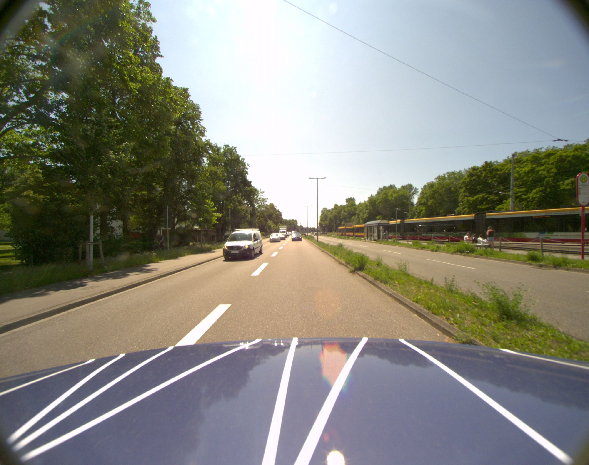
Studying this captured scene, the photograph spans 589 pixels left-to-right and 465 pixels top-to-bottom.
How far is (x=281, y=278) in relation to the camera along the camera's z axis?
7592mm

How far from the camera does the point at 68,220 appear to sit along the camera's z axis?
11197 millimetres

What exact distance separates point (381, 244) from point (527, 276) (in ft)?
60.0

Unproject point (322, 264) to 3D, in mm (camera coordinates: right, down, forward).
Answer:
(1331, 1484, 10435)

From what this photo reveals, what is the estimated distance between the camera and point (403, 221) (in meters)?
34.0

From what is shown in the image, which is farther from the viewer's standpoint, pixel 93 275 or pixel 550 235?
pixel 550 235

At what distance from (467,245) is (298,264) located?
12.2m

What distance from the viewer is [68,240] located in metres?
10.9

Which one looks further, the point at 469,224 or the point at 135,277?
the point at 469,224

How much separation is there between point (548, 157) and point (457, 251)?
131ft

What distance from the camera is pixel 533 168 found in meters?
32.8

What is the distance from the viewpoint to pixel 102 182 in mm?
8048

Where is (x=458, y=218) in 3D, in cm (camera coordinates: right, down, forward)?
(2003, -196, 2538)

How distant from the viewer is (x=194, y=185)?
21.7 metres

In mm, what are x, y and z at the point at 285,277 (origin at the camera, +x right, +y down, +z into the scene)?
(-359, 1570, 7547)

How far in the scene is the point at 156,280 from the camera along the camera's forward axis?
7.38 meters

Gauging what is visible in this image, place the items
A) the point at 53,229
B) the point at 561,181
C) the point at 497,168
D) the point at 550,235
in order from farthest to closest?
the point at 497,168, the point at 561,181, the point at 550,235, the point at 53,229

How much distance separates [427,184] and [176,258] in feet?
296

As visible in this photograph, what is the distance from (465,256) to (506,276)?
6.04 metres

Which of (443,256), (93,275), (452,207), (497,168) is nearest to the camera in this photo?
(93,275)

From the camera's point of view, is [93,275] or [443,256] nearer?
[93,275]

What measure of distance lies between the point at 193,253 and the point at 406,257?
14.6 m

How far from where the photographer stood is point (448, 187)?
7667cm
